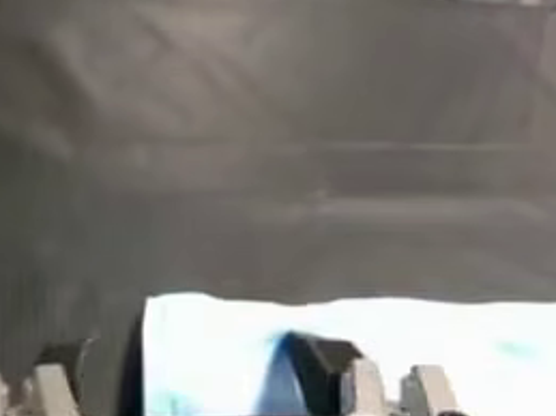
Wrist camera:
What depth does the camera see point <157, 354> at?
about 23.7 cm

What depth does the camera see point <196, 307> at?
about 24.3 cm

What depth does the camera see point <342, 56> at?
about 39.0 cm

What depth does the camera see point <419, 63> at?
about 40.1 cm

What depth does the camera see point <432, 296> at?
about 27.8 cm

